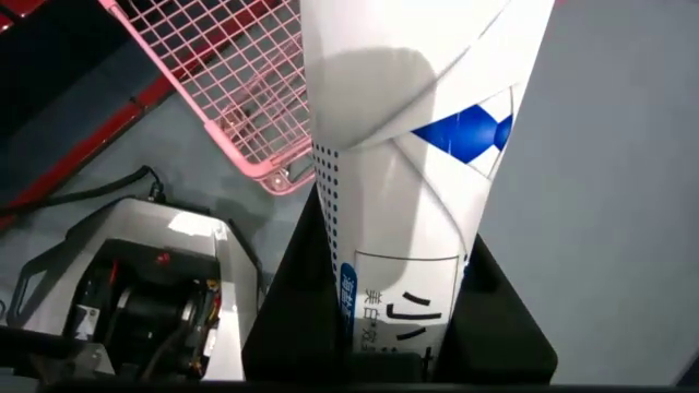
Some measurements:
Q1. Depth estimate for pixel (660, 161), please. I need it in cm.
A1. Close to 132.8 centimetres.

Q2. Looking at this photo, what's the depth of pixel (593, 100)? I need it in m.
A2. That's 1.283 metres.

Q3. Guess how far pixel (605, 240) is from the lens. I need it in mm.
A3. 1312 millimetres or so.

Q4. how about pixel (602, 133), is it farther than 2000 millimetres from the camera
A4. no

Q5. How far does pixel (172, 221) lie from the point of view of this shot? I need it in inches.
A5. 32.8 inches or so.

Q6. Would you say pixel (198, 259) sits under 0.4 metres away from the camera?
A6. no

